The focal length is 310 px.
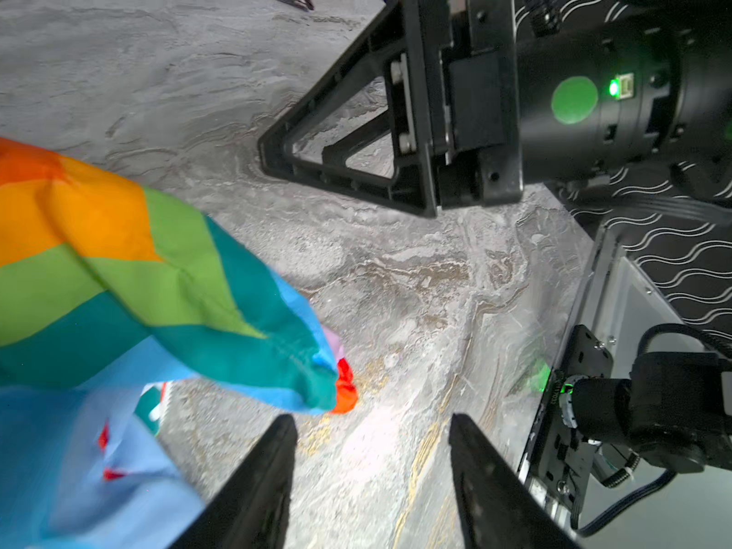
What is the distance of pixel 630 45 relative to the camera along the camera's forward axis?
10.3 centimetres

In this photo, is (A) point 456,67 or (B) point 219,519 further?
(A) point 456,67

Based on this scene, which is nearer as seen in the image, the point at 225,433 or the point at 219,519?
the point at 219,519

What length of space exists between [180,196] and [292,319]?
0.511 ft

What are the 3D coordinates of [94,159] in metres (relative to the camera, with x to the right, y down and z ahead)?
(-0.221, -0.088, 0.254)

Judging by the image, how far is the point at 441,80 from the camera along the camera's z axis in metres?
0.097

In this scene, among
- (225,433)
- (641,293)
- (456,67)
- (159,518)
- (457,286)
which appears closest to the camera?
(456,67)

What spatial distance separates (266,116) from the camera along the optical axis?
32.3 centimetres

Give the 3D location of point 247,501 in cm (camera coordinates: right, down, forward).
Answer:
(-2.3, 4.2, 6.4)

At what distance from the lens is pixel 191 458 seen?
23.2cm

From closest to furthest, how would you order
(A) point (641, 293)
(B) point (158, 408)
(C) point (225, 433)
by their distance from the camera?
(B) point (158, 408) → (C) point (225, 433) → (A) point (641, 293)

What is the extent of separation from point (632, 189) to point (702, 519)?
0.431m

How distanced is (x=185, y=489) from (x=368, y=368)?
0.512 feet

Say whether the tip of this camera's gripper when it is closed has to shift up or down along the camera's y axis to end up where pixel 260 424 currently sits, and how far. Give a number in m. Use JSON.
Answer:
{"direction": "down", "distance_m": 0.065}

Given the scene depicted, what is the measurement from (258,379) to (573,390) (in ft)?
1.171

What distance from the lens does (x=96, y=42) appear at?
276 mm

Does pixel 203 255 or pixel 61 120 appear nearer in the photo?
pixel 203 255

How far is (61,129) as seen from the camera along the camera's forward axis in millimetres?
251

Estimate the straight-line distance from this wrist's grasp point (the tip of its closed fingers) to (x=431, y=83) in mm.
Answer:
107

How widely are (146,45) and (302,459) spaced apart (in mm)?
383

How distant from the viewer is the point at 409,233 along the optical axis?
1.166 ft

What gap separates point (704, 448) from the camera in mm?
246

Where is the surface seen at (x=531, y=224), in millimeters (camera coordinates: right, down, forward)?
(246, -70, 442)

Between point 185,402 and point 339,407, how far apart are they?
0.375 ft

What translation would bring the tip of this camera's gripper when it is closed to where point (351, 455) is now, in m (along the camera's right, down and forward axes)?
(-0.015, 0.099, 0.176)

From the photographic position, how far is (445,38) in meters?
0.094

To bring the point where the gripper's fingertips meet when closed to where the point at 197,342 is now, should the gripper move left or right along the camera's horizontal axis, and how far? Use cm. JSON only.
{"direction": "left", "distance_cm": 10.5}
